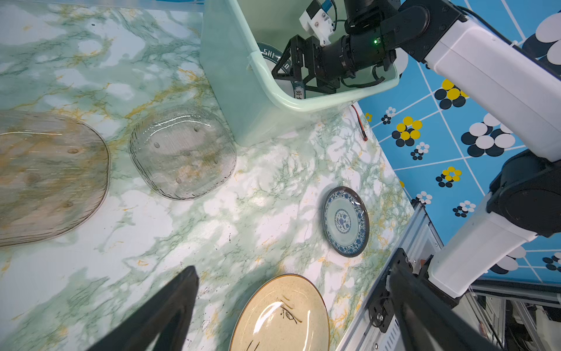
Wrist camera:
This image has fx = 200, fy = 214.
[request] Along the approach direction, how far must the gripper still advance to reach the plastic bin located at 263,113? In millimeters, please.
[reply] About 214 millimeters along the axis.
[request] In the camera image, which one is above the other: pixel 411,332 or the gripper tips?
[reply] In the camera image, the gripper tips are above pixel 411,332.
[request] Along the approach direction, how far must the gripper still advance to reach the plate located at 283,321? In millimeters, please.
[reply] About 126 millimeters along the axis.
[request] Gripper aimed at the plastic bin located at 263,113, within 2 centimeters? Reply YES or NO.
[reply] NO.
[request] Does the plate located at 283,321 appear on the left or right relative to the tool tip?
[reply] Left for the plate located at 283,321.
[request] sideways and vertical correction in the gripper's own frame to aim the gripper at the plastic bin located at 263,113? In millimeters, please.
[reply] Shift 36 millimeters to the left and 24 millimeters up.
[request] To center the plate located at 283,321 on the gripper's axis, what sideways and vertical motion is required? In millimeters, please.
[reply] In gripper coordinates, pointing the fingers straight at the plate located at 283,321 calls for a shift of 11 millimeters to the left and 290 millimeters down.
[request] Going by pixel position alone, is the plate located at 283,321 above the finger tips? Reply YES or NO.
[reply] NO.
